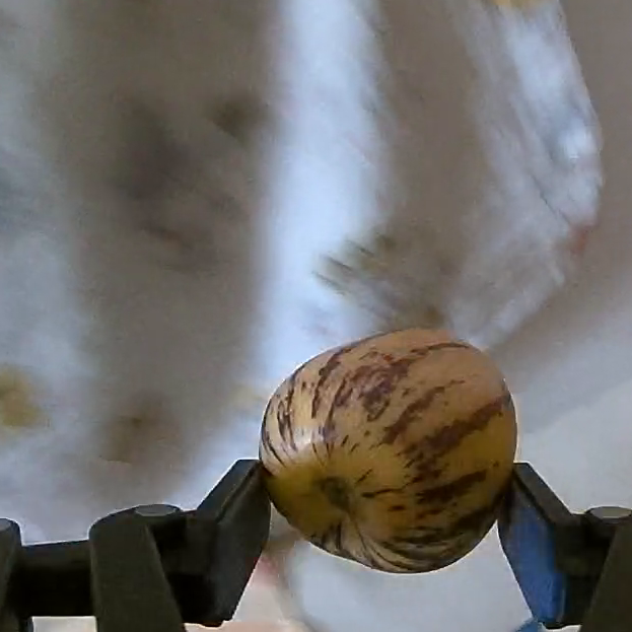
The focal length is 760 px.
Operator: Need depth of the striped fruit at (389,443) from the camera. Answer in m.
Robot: 0.114 m.
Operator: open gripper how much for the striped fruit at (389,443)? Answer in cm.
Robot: 4.2 cm.
